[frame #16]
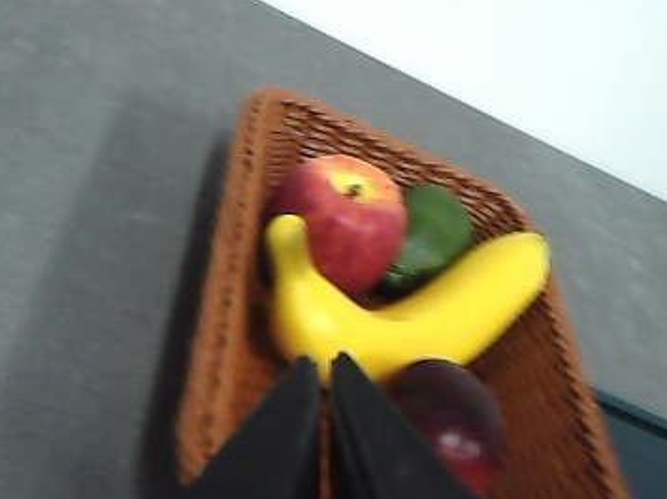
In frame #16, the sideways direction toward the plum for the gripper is right.
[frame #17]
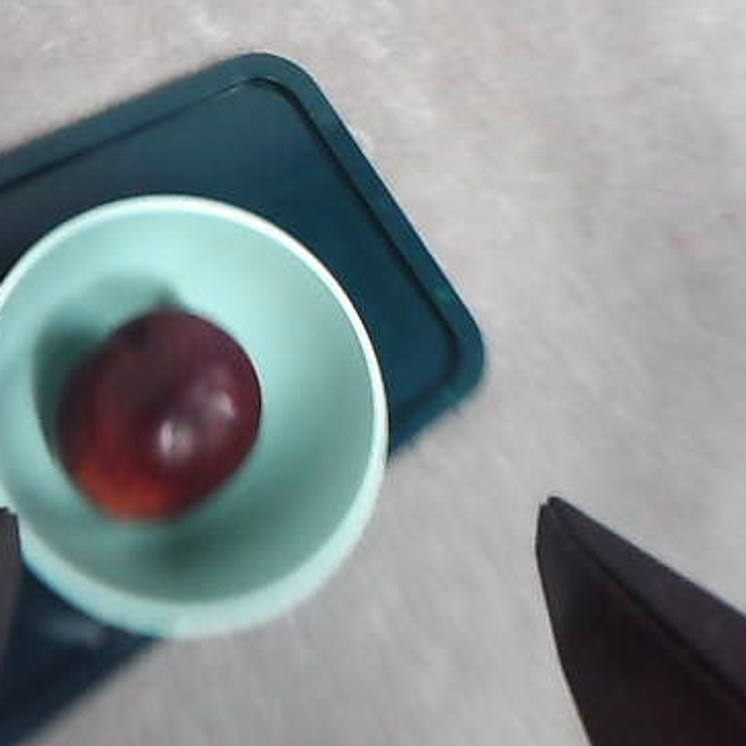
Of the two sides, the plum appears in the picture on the left.
